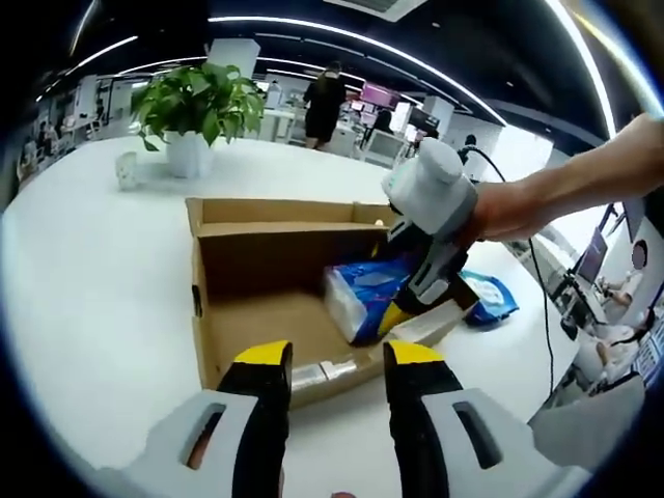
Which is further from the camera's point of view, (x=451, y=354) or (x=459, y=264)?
(x=451, y=354)

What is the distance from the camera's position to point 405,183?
0.175 metres

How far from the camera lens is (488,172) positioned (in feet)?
14.560

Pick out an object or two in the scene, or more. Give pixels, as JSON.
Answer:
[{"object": "table", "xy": [93, 259]}]

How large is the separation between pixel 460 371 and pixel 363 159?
2.644 m

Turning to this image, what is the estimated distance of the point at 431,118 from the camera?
335.5 centimetres

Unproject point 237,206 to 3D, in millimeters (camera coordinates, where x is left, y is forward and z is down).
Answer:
(168, 327, -65)

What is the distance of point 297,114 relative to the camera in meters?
2.612

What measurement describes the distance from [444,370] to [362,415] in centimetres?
15.2

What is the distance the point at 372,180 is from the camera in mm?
838

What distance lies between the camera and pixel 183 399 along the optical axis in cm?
12.4

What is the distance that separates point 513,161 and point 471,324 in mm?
5921

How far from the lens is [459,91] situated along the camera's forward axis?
13.060 ft

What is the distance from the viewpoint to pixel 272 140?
2.789 metres

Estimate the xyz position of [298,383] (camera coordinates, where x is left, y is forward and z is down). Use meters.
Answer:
(0.035, 0.157, 0.115)

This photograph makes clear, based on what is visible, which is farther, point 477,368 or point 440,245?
point 477,368

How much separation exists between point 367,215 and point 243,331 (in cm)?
30.6

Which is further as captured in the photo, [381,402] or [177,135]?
[177,135]
